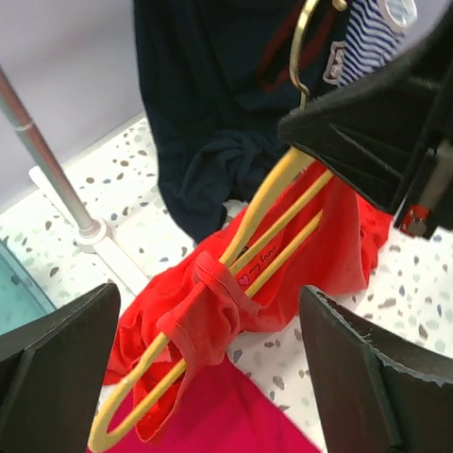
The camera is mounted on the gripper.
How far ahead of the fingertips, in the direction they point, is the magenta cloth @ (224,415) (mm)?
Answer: ~54 mm.
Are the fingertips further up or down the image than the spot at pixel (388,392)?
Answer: Up.
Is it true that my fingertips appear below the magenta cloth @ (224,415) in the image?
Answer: No.
